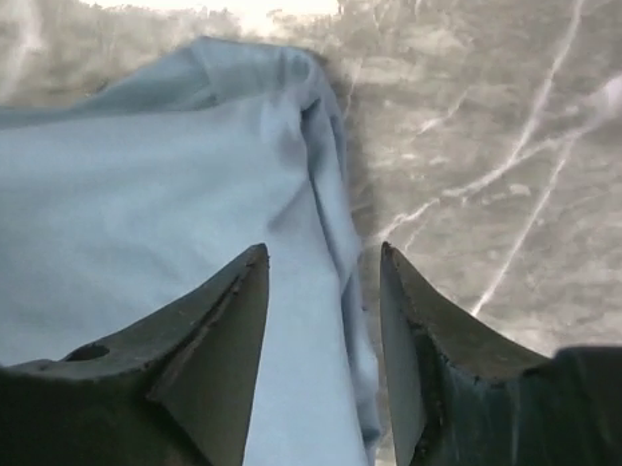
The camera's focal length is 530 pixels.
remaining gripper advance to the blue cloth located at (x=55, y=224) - 6.8 cm.
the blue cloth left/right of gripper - Left.
